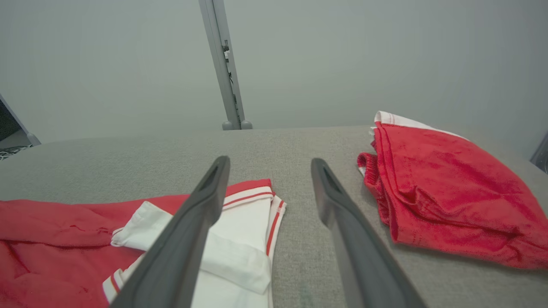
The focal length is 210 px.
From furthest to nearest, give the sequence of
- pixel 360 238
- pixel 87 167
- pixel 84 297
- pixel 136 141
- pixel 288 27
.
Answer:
pixel 288 27 > pixel 136 141 > pixel 87 167 > pixel 84 297 > pixel 360 238

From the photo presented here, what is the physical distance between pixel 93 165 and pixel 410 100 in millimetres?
799

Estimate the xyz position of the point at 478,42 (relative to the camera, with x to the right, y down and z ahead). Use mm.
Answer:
(529, -280, 517)

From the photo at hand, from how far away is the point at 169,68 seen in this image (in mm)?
680

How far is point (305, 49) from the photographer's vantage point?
59.5 cm

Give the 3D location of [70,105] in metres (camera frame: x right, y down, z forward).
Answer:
(-0.814, -0.181, 0.819)

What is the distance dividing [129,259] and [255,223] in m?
0.125

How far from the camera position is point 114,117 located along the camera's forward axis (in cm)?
81.7

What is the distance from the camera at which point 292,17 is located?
21.95 inches

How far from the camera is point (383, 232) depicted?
0.201 m

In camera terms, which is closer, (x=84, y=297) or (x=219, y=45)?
(x=84, y=297)

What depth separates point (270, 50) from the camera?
23.99 inches

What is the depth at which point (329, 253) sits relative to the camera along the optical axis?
189 millimetres

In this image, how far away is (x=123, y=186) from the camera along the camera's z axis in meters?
0.300

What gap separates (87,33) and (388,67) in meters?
0.934

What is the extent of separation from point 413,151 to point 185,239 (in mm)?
246

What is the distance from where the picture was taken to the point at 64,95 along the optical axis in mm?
794

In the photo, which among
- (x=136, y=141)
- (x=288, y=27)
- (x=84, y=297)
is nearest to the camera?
(x=84, y=297)

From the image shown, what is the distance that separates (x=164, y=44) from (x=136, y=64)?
5.18 inches

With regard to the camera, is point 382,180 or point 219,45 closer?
point 382,180

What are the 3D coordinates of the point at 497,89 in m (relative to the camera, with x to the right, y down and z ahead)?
(0.637, -0.174, 0.568)

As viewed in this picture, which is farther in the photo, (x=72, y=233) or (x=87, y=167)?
(x=87, y=167)

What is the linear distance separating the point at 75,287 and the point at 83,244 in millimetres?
46
